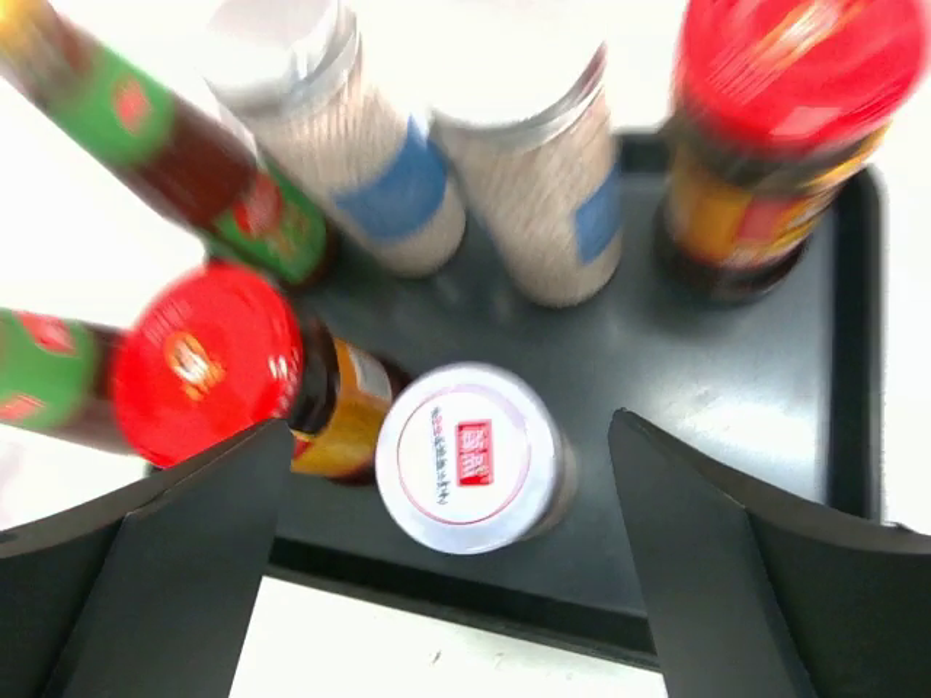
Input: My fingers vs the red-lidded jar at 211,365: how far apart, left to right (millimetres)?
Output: Left: 74 millimetres
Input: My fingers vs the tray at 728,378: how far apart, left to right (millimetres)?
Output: Right: 125 millimetres
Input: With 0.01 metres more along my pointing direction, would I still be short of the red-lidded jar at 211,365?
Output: Yes
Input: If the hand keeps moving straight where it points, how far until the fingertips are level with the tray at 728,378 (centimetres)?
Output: 7.8 centimetres
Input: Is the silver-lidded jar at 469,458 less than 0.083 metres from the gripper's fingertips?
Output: Yes
